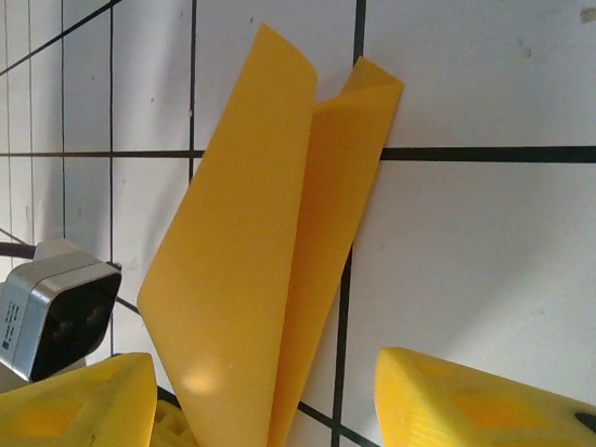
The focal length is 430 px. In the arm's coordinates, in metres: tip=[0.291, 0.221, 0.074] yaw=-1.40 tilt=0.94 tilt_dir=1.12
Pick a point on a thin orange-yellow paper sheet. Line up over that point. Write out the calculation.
Thin orange-yellow paper sheet: at (237, 292)
Going straight down, the gripper lands at: (410, 325)
Error right in the image: about -0.037 m
Error up in the image: about 0.011 m
Image right, in the arm's axes = (cos(yaw), sin(yaw)) = (cos(-1.40), sin(-1.40)) = (0.170, -0.985)
Image up, in the arm's axes = (-sin(yaw), cos(yaw)) = (0.985, 0.170)
Move = error right * image right + error up * image up = -0.037 * (0.170, -0.985) + 0.011 * (0.985, 0.170) = (0.005, 0.038) m
Goal = tip + move = (0.291, 0.221) + (0.005, 0.038) = (0.296, 0.259) m
Length of the move = sqrt(0.005^2 + 0.038^2) = 0.038 m
Lined up before the move (within 0.02 m)? 0.038 >= 0.02, so no
